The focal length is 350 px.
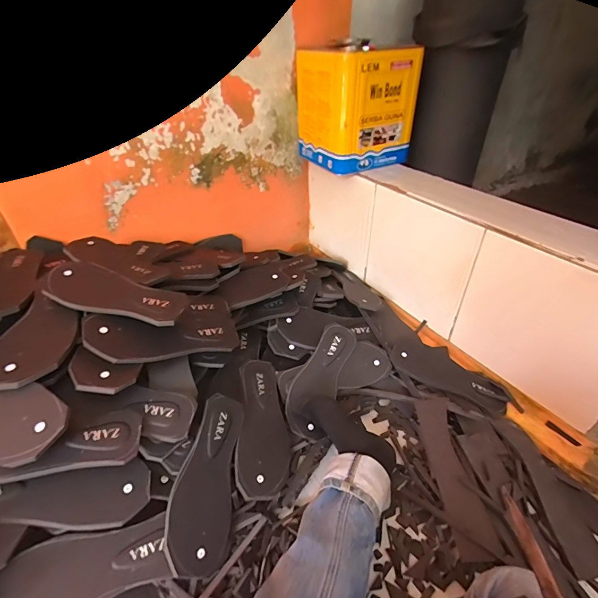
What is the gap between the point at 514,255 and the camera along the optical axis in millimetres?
623

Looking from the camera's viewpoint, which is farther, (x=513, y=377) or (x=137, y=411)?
(x=513, y=377)

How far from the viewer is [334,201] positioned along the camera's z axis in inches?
39.71

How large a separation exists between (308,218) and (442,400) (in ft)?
2.32

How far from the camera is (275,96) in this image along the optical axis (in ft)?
2.97

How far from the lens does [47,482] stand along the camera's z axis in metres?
0.47

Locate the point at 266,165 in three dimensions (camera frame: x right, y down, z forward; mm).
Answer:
(-94, -382, 988)

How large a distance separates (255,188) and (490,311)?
695 millimetres

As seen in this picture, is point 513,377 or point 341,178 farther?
point 341,178

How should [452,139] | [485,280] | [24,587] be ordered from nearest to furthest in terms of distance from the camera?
[24,587] → [485,280] → [452,139]

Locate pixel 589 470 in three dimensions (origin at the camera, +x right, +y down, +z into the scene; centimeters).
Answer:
(51.1, 30.2, 60.7)

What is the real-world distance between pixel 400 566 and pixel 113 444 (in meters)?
0.47

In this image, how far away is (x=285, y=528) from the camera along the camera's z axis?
56.1 centimetres

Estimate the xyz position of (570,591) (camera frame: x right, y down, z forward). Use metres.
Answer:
(0.384, 0.414, 0.489)

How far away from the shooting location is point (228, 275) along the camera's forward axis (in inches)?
31.33

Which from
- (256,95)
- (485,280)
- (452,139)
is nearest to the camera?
(485,280)

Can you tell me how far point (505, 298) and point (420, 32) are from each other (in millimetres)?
766

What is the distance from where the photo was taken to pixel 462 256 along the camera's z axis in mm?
743

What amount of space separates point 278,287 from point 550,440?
62.1 cm

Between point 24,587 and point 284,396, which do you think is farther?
point 284,396

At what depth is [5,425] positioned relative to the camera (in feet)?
1.47

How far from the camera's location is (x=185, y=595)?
47.4 cm

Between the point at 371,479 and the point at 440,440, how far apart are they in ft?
0.55
